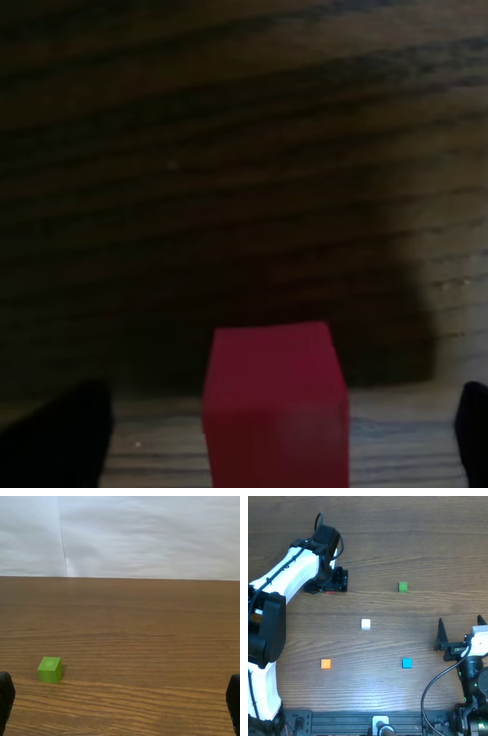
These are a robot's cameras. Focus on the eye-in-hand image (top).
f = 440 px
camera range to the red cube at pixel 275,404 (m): 0.075
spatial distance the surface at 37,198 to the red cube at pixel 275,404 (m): 0.064
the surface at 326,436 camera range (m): 0.076
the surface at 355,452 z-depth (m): 0.114
